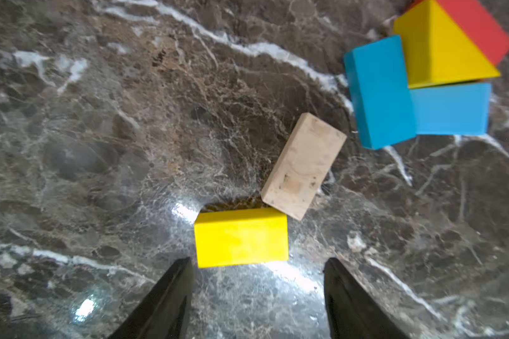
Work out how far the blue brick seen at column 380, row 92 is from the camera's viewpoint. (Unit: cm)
That's 12.8 centimetres.
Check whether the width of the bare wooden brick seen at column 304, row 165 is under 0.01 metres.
nope
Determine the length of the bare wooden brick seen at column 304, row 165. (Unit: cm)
6.0 centimetres, roughly.
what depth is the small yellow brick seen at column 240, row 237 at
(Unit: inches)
I'd estimate 5.4 inches.
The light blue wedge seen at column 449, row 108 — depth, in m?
I'd say 0.129 metres.
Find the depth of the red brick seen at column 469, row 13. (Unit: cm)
That's 12.4 centimetres.
